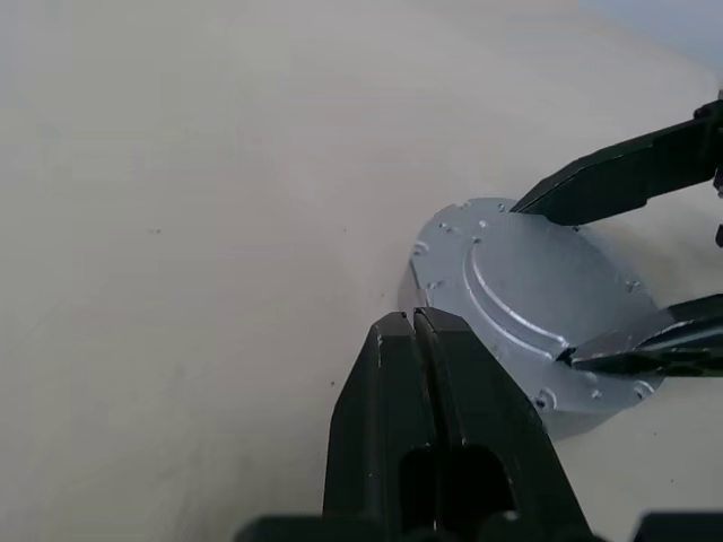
[request] Judging from the image, how far is the spot at pixel (671, 324) from the spot at pixel (472, 259) (m)?
[reply] 0.056
[request] Figure out whether the spot at pixel (634, 356) or the spot at pixel (472, 259) is nearer the camera.
[reply] spot at pixel (634, 356)
[request] What is the depth value of the spot at pixel (671, 324) (m)?
[reply] 0.115
[request] How much farther into the scene does the spot at pixel (662, 154) lie than the spot at pixel (443, 295) (m)?
[reply] 0.024
[request] At what distance from the camera does the spot at pixel (554, 454) appear (m)?
[reply] 0.062
